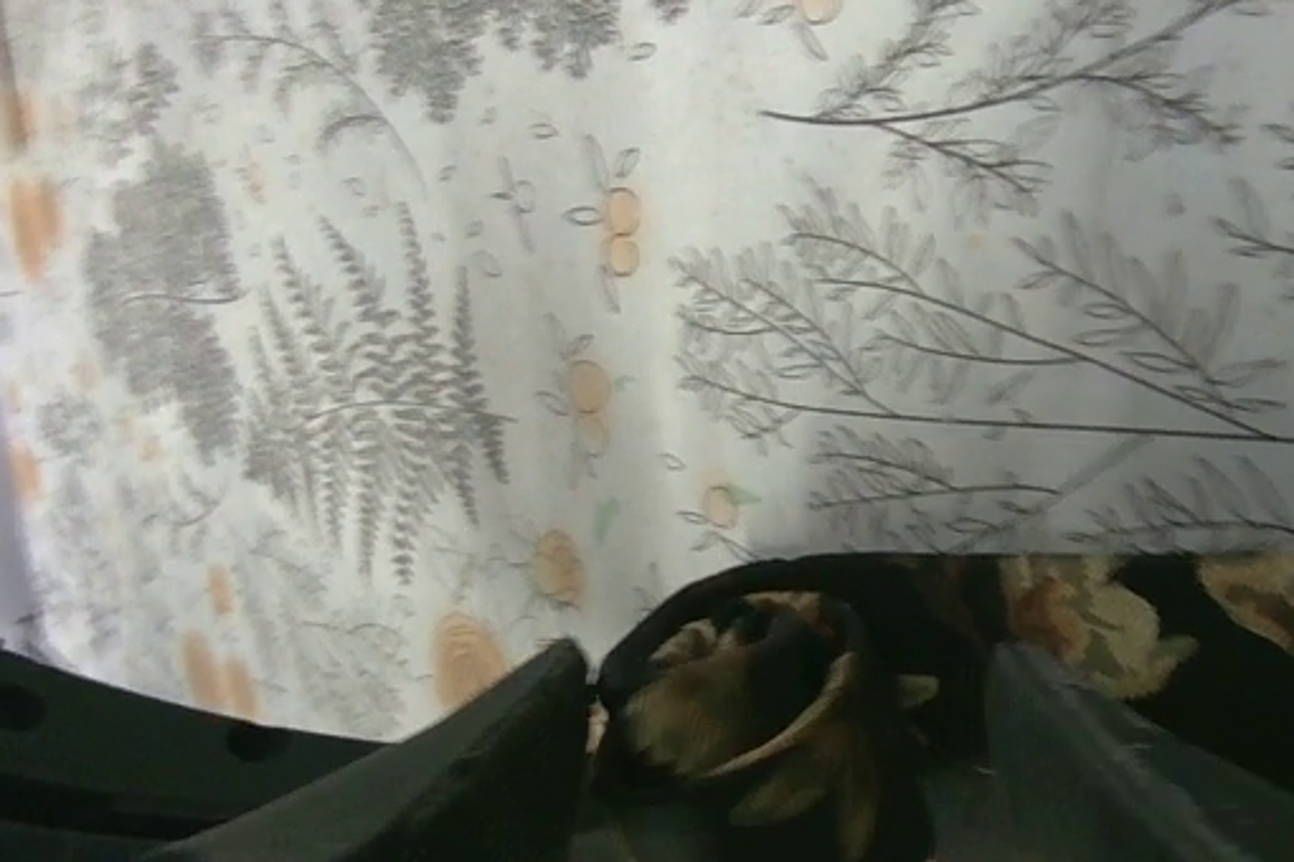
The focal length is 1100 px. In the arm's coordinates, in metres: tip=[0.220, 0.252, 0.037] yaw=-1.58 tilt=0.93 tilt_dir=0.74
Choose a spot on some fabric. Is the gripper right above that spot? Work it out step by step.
Fabric: at (584, 254)
Spot straight below the gripper: (846, 648)
Gap right in the image ≈ -0.086 m
Gap up in the image ≈ 0.055 m
Image right, in the arm's axes = (cos(yaw), sin(yaw)) = (cos(-1.58), sin(-1.58)) = (-0.009, -1.000)
Image up, in the arm's axes = (-sin(yaw), cos(yaw)) = (1.000, -0.009)
Move = gap right · image right + gap up · image up = -0.086 · (-0.009, -1.000) + 0.055 · (1.000, -0.009) = (0.056, 0.086) m
New position = tip + move = (0.220, 0.252) + (0.056, 0.086) = (0.276, 0.338) m
Distance to move = √(0.056² + 0.086²) = 0.103 m
Lined up (within 0.02 m)? 0.103 ≥ 0.02, so no
